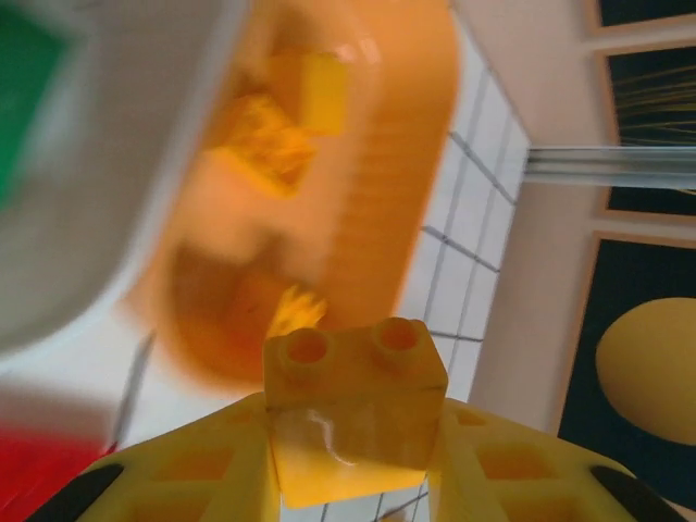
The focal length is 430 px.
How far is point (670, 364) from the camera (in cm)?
52.8
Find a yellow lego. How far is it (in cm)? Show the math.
Pixel: (353, 396)
Edges: (270, 422), (443, 399)
Span in pixels = √((443 − 270)² + (422 − 399)²) = 175 px
Real span ≈ 3.1 cm
Distance from the camera = focal length × real span ÷ span in pixels = 430 × 3.1 ÷ 175 = 7.6 cm
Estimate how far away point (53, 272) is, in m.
0.14
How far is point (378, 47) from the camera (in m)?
0.28
